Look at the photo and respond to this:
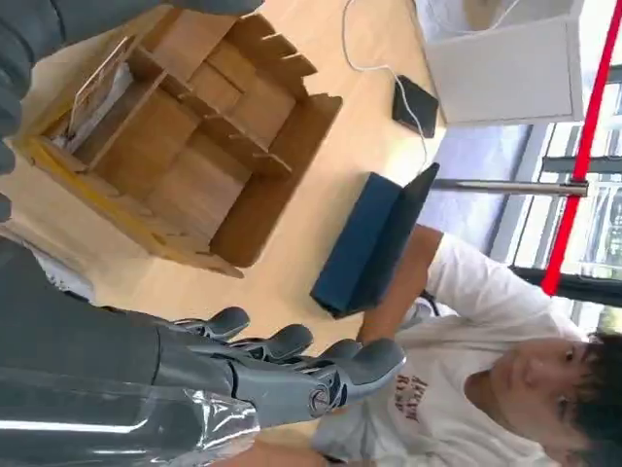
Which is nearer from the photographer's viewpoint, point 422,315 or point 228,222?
point 228,222

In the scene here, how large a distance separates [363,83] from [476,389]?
0.58 m

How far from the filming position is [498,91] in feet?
2.69

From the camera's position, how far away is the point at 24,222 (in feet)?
1.06

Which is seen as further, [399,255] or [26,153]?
[399,255]

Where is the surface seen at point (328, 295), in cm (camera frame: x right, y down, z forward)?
(2.5, 9.3, 63.6)

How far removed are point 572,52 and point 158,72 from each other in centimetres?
68.5

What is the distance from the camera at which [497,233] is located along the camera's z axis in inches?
137.30

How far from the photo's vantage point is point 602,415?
53.6 cm

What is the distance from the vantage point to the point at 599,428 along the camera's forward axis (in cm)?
53.8

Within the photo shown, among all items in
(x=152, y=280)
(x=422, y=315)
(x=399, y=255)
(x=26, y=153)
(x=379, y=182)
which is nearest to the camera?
(x=26, y=153)

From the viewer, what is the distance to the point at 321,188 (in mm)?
632

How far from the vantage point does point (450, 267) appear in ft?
2.46

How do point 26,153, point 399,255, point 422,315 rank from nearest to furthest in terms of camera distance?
point 26,153, point 399,255, point 422,315

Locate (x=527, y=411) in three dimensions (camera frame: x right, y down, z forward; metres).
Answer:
(0.327, 0.269, 0.643)

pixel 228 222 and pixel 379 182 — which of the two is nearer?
pixel 228 222

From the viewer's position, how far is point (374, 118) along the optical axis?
0.72 meters

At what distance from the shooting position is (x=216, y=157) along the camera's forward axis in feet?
1.24

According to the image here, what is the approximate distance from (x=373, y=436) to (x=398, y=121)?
0.68 m

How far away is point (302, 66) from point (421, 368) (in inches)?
26.52

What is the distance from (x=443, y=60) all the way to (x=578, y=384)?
0.59 metres

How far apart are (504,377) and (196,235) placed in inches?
22.62

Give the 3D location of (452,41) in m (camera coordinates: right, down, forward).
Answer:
(0.255, -0.347, 0.769)
